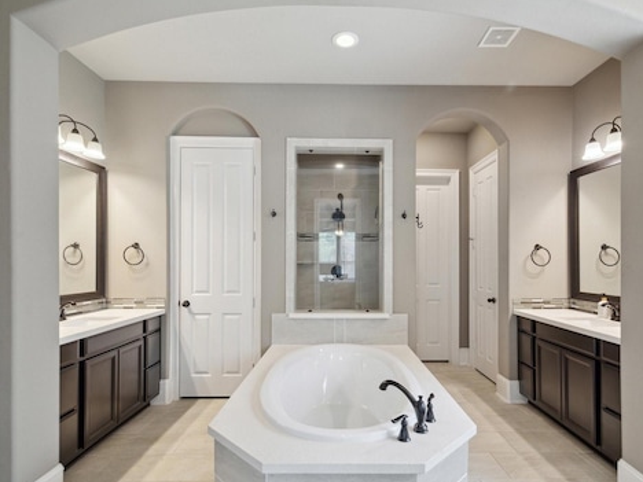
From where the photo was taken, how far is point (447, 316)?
467 centimetres

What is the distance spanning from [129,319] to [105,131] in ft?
5.65

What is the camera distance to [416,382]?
2197mm

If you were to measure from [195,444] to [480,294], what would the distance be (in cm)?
313

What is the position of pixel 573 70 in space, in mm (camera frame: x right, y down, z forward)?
(2057, -1382, 3161)

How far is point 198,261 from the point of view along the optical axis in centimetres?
357

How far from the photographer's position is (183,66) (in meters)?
3.27

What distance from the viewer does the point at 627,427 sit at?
6.25 ft

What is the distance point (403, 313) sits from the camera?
337 centimetres

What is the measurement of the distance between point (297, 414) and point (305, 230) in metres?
1.60

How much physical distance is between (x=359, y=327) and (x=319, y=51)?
2.20m

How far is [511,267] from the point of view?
11.2 feet

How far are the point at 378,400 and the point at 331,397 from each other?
1.30 feet

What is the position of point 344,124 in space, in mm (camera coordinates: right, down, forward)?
(206, -1017, 3487)

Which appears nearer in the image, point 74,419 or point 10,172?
point 10,172

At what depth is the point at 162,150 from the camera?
355 centimetres

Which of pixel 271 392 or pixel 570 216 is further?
pixel 570 216

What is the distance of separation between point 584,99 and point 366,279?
2416 millimetres

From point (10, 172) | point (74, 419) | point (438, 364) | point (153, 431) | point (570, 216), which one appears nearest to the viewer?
point (10, 172)

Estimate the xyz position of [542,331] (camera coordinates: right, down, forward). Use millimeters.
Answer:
(1746, 720, 2992)

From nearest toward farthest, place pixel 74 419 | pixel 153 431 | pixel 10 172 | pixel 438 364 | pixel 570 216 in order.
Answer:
pixel 10 172
pixel 74 419
pixel 153 431
pixel 570 216
pixel 438 364

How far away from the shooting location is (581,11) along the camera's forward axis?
178cm
